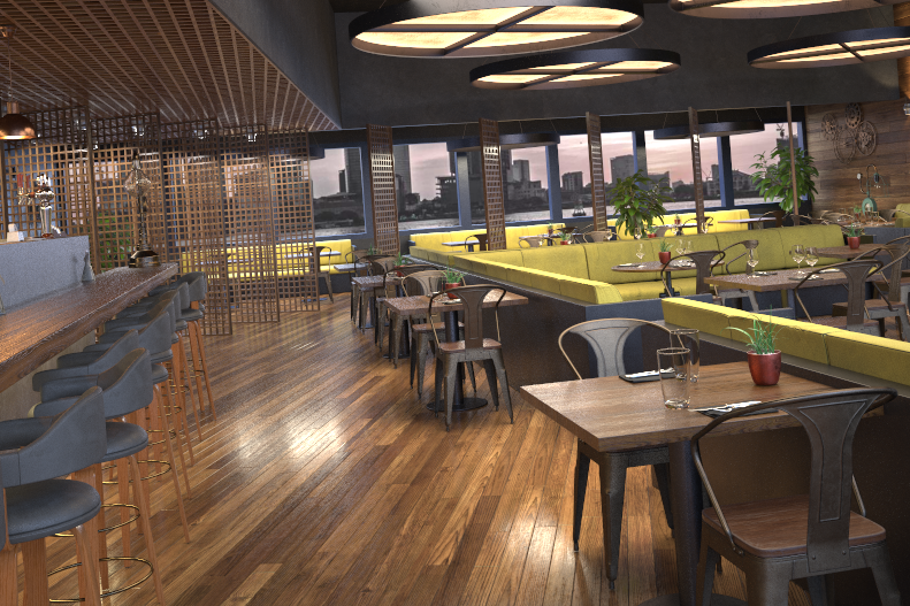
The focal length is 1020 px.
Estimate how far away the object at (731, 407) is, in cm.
308.0
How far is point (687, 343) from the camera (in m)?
3.54
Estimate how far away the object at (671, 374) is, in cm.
318.4
